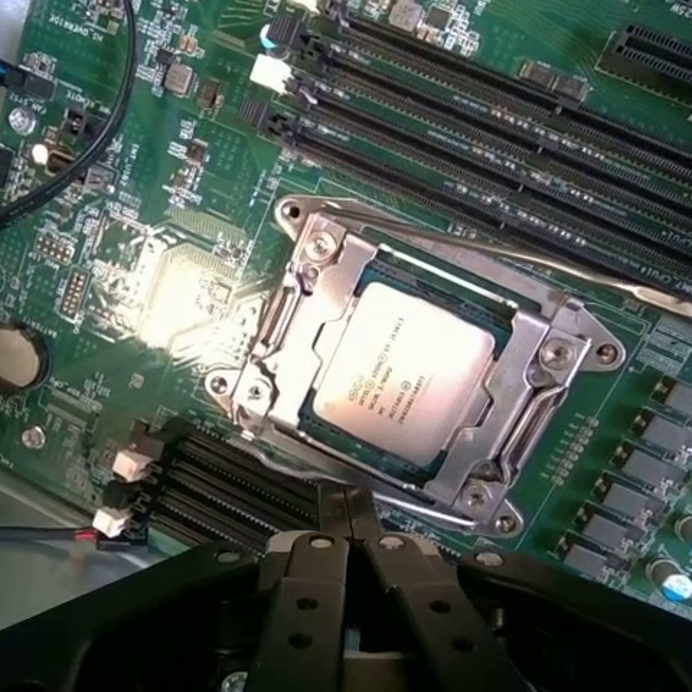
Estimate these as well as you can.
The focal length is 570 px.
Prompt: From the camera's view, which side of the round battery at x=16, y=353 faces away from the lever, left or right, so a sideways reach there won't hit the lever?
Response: Left

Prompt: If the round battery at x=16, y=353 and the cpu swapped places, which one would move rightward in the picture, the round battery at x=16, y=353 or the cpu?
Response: The round battery

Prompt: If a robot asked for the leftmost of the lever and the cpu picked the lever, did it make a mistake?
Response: Yes

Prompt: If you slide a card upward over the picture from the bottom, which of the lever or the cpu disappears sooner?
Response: The cpu

